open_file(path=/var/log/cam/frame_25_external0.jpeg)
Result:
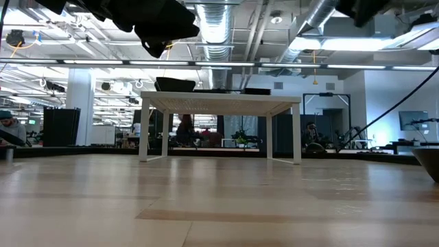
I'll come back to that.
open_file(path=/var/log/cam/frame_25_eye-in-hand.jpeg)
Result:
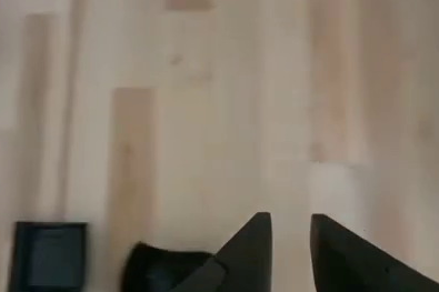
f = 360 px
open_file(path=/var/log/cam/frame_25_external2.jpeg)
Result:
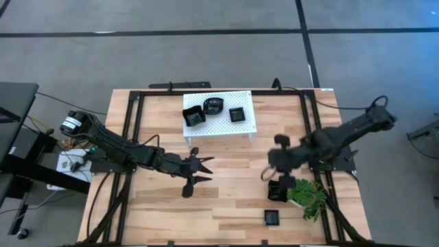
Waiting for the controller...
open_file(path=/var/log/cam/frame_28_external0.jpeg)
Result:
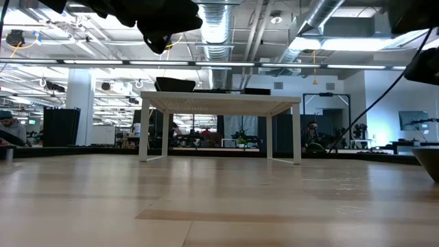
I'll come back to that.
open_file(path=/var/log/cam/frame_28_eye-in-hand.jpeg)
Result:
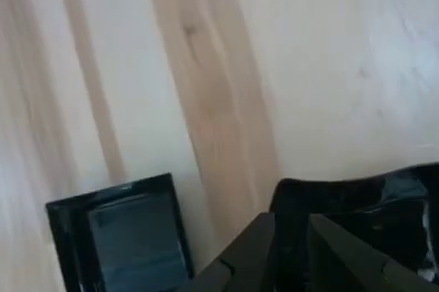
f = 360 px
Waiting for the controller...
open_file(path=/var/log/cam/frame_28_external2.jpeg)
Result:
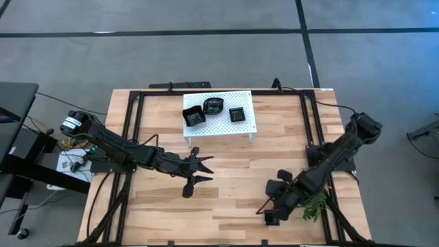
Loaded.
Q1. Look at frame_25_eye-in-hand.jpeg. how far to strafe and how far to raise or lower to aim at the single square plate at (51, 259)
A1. left 7.2 in, then down 4.7 in

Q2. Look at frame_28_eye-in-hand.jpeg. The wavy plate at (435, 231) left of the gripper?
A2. no

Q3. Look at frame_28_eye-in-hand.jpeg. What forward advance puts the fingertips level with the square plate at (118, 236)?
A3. approx. 1.9 in

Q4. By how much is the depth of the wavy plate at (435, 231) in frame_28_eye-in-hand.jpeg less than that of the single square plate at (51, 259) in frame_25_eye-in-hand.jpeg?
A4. 6.5 in

